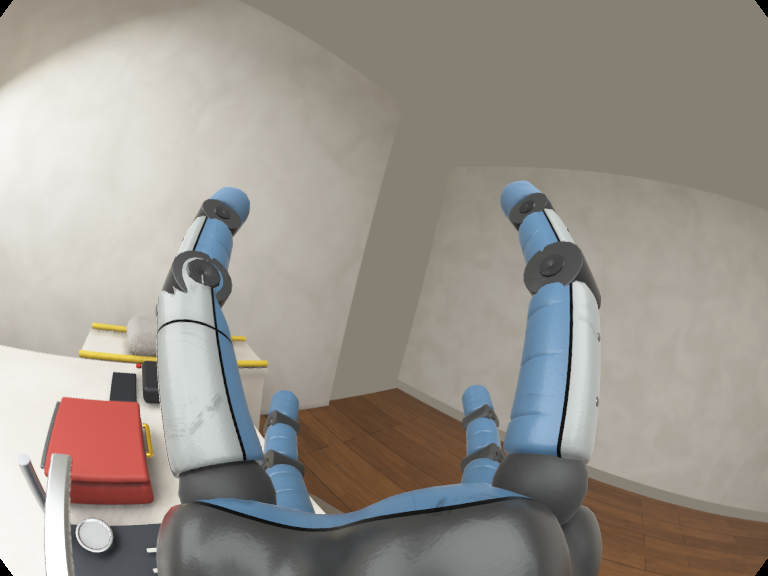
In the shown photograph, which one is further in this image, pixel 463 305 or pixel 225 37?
pixel 463 305

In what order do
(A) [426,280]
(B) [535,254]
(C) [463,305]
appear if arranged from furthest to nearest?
1. (A) [426,280]
2. (C) [463,305]
3. (B) [535,254]

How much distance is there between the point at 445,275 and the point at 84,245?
133.71 inches

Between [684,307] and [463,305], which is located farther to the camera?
[463,305]

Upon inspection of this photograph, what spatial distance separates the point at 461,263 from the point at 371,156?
65.13 inches

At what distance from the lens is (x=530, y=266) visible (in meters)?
0.068

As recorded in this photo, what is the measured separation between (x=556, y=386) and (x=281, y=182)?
6.403 ft

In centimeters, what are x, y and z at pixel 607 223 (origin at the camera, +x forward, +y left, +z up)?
(211.9, -219.0, 63.2)

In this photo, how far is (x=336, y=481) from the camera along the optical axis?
1.448 meters

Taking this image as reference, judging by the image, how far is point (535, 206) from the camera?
83 millimetres

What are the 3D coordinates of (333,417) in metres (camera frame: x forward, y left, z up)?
(2.246, 0.436, -1.119)

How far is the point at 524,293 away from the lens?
8.761 feet

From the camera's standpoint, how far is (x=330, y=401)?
99.59 inches

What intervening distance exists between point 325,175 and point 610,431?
3.368 meters

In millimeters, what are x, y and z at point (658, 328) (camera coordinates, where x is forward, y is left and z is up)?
(1681, -2480, -366)

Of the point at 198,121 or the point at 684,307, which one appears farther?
the point at 684,307

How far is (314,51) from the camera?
5.091ft

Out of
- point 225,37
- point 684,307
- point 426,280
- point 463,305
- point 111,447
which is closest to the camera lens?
point 111,447

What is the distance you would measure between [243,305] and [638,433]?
3515mm

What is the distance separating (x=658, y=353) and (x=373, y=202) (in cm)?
296.1

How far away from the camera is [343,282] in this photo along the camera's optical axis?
2.283 metres

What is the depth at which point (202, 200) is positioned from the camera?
4.493 feet

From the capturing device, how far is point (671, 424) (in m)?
1.393
